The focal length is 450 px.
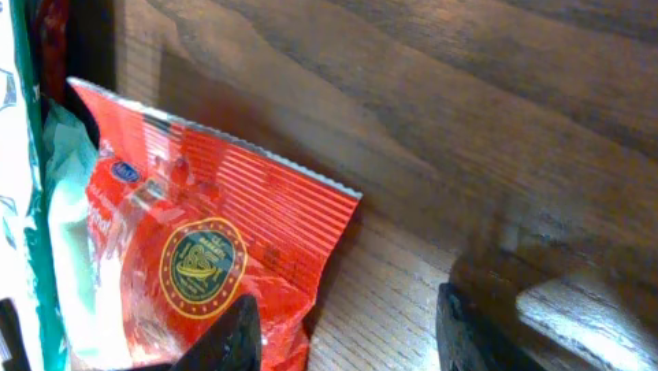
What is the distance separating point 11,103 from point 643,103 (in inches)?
8.41

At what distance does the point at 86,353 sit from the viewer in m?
0.223

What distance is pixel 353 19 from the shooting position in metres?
0.098

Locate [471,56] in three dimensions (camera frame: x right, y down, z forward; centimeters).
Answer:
(2.7, -2.4, 8.1)

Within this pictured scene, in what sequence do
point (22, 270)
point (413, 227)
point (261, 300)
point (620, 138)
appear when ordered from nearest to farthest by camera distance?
point (620, 138) < point (413, 227) < point (261, 300) < point (22, 270)

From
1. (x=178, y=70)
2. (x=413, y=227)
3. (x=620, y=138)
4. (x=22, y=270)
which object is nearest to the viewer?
(x=620, y=138)

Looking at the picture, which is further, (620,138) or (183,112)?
(183,112)

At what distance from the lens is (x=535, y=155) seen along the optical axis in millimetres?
77

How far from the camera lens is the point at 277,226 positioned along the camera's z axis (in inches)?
4.80

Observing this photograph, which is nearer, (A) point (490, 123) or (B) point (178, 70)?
(A) point (490, 123)

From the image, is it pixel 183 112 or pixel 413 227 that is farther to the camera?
pixel 183 112

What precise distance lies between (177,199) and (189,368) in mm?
86

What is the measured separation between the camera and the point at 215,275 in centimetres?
13.1

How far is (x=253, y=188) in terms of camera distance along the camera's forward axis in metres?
0.125

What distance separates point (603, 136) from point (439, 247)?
0.128 ft

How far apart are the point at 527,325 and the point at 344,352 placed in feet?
0.183

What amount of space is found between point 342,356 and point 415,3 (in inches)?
3.68

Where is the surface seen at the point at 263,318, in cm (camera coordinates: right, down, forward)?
(-1.8, 3.6, 12.1)

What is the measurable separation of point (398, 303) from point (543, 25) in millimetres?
68

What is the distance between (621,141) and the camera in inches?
2.65

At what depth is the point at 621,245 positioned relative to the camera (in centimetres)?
7.0

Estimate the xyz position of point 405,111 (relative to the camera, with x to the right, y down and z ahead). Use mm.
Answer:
(16, -16, 94)

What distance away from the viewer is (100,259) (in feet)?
0.541
